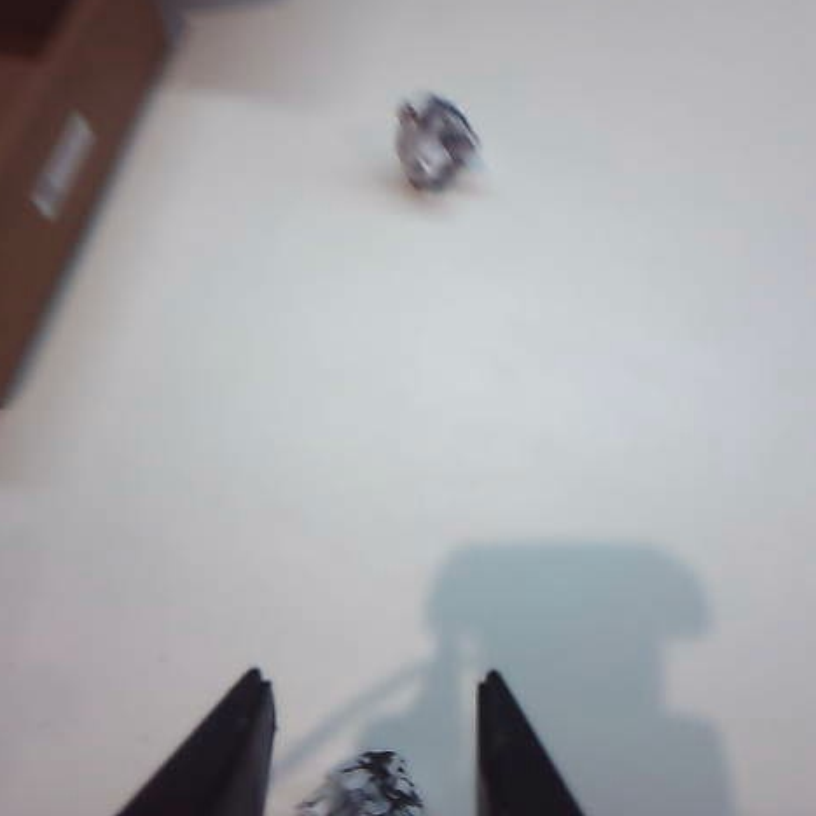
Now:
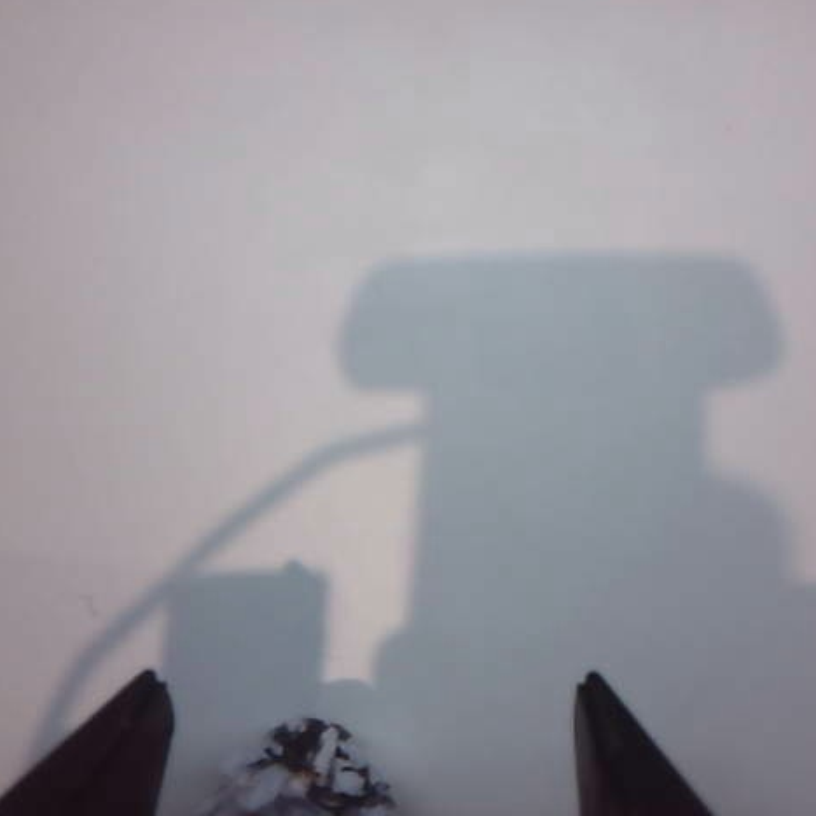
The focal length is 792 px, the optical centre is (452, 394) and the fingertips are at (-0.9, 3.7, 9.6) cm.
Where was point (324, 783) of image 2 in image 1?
[390, 783]
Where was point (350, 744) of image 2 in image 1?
[406, 767]
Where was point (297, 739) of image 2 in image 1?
[378, 756]
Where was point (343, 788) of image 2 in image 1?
[400, 788]
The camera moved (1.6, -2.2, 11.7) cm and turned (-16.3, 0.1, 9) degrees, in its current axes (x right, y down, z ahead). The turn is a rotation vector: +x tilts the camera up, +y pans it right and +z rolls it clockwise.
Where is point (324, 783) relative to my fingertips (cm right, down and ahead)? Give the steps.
In image 1: (390, 783)
Lens distortion: small
Without the rotation = (390, 783) rotated by (16.3, -0.1, -9) degrees = (434, 537)
Shift in y = 537 − 783 = -246 px
Pixels from centre = 537 − 394 = 143 px
Depth = (focal length × move down − pixels from centre × move ahead) / shift = (792 × (-2.2) − 143 × 11.7) / (-246) = (-1742.4 − 1673.1) / (-246) = -3415.5 / (-246) = 13.9 cm
Right of the camera = (x − centre x) × depth / focal length = (324 − 452) × 13.9 / 792 = -2.2 cm
Down from the camera = (y − centre y) × depth / focal length = (783 − 394) × 13.9 / 792 = 6.8 cm
Offset = (right, down, depth) − fingertips = (-2.2, 6.8, 13.9) − (-0.9, 3.7, 9.6) = (-1.3, 3.1, 4.3) cm
Between the fingers? no
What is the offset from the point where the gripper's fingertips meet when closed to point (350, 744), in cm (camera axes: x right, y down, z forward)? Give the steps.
In image 1: (406, 767)
Lens distortion: small
Without the rotation = (406, 767) rotated by (16.3, -0.1, -9) degrees = (446, 521)
Shift in y = 521 − 744 = -223 px
Pixels from centre = 521 − 394 = 127 px
Depth = (focal length × move down − pixels from centre × move ahead) / shift = (792 × (-2.2) − 127 × 11.7) / (-223) = (-1742.4 − 1485.9) / (-223) = -3228.3 / (-223) = 14.5 cm
Right of the camera = (x − centre x) × depth / focal length = (350 − 452) × 14.5 / 792 = -1.9 cm
Down from the camera = (y − centre y) × depth / focal length = (744 − 394) × 14.5 / 792 = 6.4 cm
Offset = (right, down, depth) − fingertips = (-1.9, 6.4, 14.5) − (-0.9, 3.7, 9.6) = (-1.0, 2.7, 4.9) cm
Between the fingers? no
